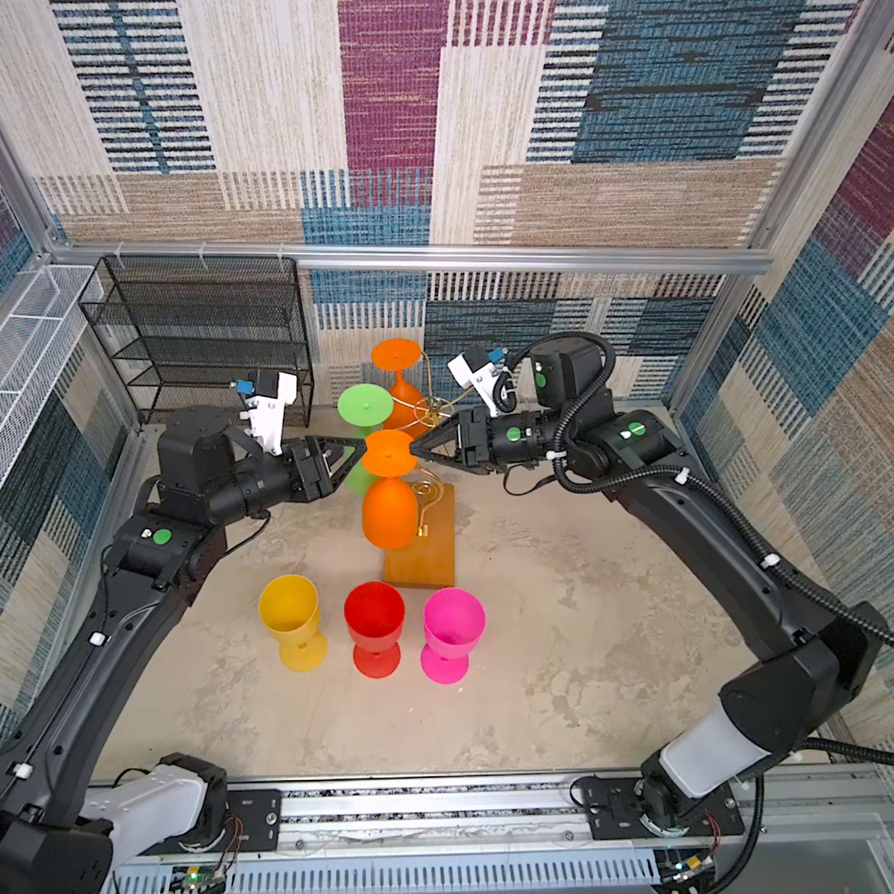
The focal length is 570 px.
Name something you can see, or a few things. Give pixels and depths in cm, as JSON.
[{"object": "yellow wine glass", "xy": [283, 608], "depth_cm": 80.6}, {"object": "red wine glass", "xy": [375, 626], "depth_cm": 75.0}, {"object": "pink wine glass", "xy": [455, 620], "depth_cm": 81.1}, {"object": "black mesh shelf", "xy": [196, 328], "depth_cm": 111.0}]
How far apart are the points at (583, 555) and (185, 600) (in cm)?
73.5
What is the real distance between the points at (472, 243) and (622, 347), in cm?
41.1
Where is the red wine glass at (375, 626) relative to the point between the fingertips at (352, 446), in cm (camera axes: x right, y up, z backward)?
2.6, -23.6, -7.6
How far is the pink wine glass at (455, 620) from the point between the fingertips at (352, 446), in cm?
31.4
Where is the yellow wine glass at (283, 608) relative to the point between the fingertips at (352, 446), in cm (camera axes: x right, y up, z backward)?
-10.5, -22.6, -13.3
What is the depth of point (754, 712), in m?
0.475
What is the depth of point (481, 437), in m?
0.612
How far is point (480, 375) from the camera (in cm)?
66.2
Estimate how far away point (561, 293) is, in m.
1.073
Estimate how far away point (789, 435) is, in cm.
93.4
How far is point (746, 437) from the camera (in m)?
1.047
